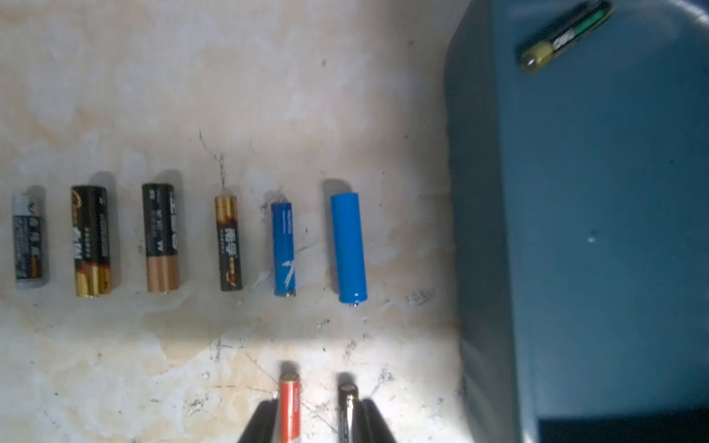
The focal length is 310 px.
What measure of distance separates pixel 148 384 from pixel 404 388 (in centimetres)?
12.9

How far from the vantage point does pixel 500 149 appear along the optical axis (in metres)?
0.096

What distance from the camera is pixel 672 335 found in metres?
0.167

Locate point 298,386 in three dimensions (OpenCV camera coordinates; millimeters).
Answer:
(-28, 76, 143)

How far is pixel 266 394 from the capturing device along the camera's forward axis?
0.481 ft

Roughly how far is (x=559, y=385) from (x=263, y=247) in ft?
0.529

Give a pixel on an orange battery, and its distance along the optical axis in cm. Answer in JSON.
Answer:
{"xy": [289, 423], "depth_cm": 13.9}

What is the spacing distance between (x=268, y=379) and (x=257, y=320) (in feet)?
0.094

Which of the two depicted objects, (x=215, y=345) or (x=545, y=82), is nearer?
(x=215, y=345)

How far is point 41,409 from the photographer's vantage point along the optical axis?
134 mm

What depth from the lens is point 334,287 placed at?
0.154 meters

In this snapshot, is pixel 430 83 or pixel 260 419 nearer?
pixel 260 419

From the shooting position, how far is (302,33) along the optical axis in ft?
0.522

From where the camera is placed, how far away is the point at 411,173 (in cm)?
16.1

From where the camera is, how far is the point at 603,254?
0.166m

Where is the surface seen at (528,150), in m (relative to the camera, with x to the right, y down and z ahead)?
(0.085, -0.032, 0.164)

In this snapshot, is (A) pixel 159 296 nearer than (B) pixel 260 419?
No

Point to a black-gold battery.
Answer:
(347, 435)

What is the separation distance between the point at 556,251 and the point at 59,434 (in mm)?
264
